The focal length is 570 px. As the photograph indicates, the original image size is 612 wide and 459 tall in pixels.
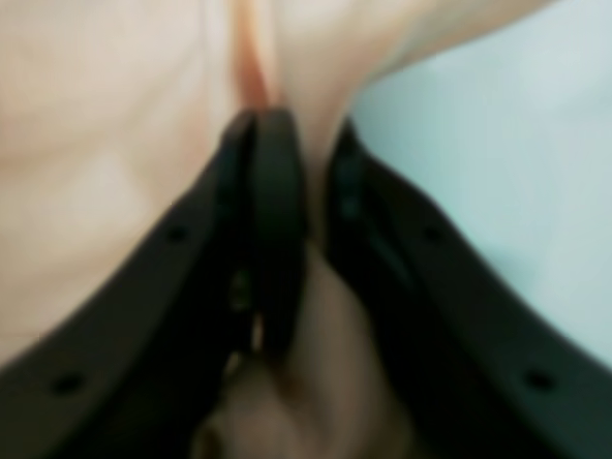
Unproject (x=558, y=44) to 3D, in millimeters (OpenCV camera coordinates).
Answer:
(48, -35, 104)

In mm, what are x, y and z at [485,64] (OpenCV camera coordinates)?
(36, -33, 110)

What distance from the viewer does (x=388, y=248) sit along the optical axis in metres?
0.085

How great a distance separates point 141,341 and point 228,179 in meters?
0.037

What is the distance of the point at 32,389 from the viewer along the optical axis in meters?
0.060

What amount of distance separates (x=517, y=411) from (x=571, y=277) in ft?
0.206

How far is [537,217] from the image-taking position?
4.38 inches

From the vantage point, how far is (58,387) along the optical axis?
6.1 centimetres

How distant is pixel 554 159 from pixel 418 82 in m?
0.030

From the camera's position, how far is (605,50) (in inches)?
3.98

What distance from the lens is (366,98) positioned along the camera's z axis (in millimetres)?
111

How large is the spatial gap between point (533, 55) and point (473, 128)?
0.70 inches

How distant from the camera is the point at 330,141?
0.106 meters

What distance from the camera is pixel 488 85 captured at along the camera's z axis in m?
0.111

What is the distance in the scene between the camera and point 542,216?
11.1cm

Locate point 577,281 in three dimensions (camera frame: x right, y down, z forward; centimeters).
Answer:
(5.2, 1.0, 11.0)
